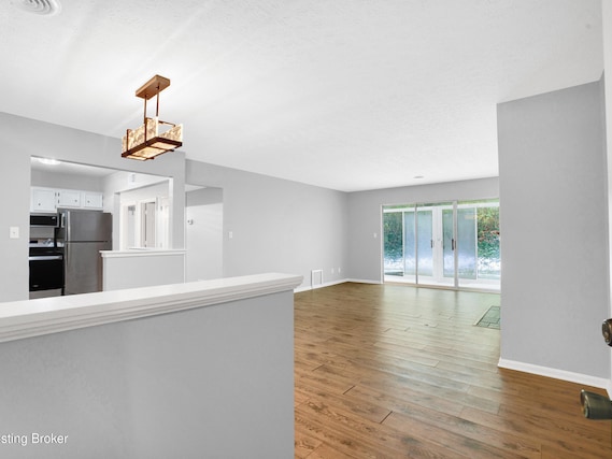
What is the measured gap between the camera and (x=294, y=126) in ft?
11.7

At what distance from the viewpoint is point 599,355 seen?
250 centimetres

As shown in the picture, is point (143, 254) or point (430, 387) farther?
point (143, 254)

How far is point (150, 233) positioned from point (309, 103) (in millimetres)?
5124

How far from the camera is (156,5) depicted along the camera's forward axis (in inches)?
65.2

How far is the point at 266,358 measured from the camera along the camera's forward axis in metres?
1.31

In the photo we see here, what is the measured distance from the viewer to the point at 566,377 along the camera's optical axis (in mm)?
2615

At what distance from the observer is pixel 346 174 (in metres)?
6.28

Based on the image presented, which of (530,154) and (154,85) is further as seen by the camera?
(530,154)

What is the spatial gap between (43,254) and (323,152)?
5.41 m

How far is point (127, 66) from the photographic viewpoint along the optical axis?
223 centimetres

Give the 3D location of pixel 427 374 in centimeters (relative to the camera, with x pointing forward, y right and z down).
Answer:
(273, 104, 125)

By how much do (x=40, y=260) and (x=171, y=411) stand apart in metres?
6.19

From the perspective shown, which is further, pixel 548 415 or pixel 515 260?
pixel 515 260

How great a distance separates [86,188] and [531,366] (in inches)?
312

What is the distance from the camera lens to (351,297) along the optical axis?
20.5 ft

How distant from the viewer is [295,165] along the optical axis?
5.45 meters

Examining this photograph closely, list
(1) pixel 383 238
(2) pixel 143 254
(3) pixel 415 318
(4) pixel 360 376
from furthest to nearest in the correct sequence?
(1) pixel 383 238, (3) pixel 415 318, (2) pixel 143 254, (4) pixel 360 376

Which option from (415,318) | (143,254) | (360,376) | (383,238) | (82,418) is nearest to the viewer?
(82,418)

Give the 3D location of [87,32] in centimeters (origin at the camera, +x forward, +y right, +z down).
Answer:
(185, -135, -121)

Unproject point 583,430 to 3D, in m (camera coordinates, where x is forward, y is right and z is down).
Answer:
(1.98, 1.69, 1.23)

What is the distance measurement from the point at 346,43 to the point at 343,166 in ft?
11.6

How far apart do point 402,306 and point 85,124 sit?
519 centimetres
